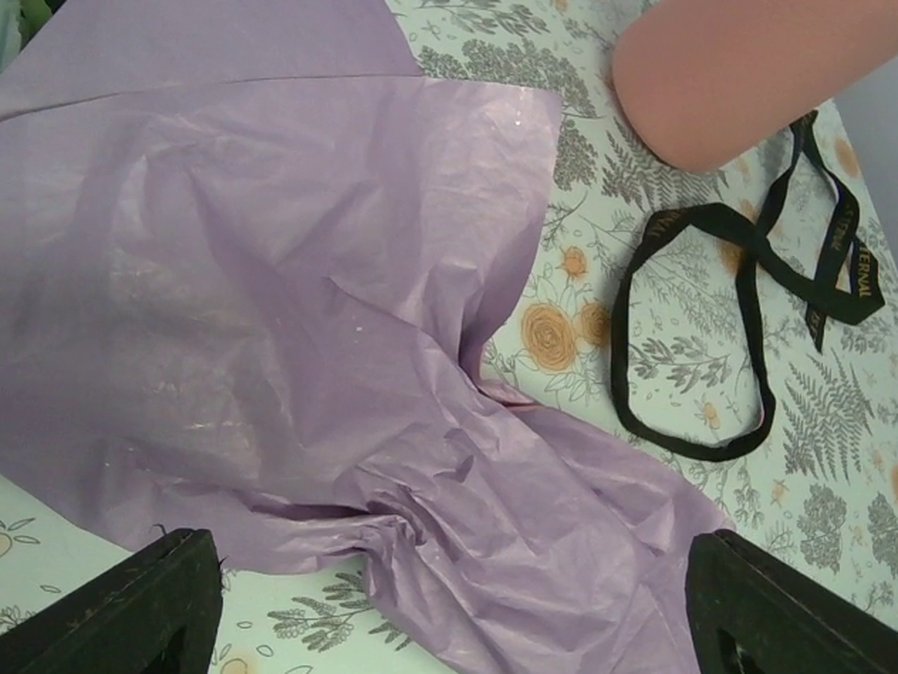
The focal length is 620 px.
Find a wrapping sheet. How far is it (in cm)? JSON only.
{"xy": [179, 283], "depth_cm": 14.7}
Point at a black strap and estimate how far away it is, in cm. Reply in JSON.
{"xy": [715, 219], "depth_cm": 44.6}
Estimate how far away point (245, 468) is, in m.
0.164
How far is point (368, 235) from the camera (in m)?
0.215
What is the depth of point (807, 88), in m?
0.369
